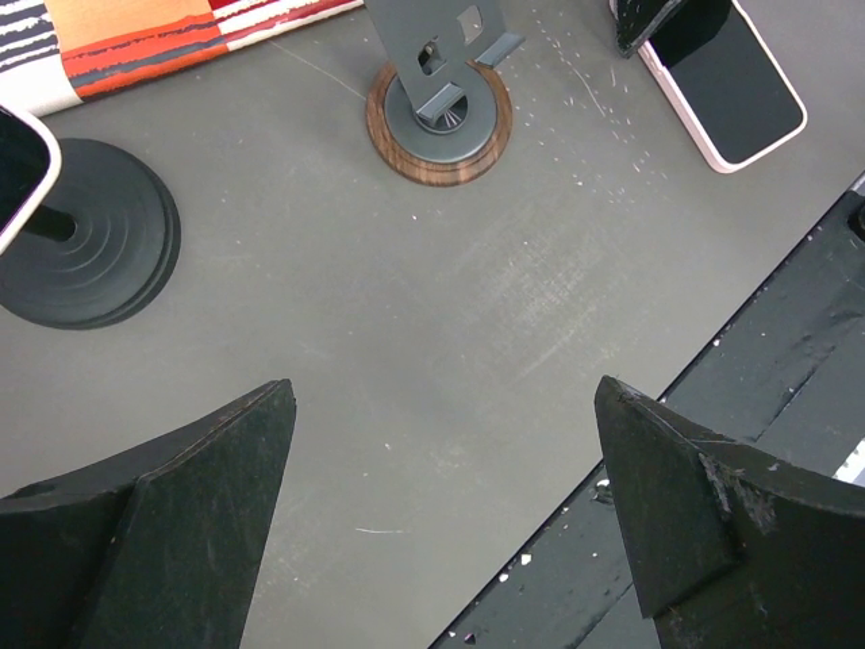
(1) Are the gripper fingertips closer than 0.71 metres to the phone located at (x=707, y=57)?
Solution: yes
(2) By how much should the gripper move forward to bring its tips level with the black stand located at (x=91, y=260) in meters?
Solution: 0.135 metres
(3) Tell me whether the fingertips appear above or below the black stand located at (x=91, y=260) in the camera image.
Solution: below
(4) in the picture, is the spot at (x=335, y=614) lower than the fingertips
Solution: yes
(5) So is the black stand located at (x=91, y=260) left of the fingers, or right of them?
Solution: left
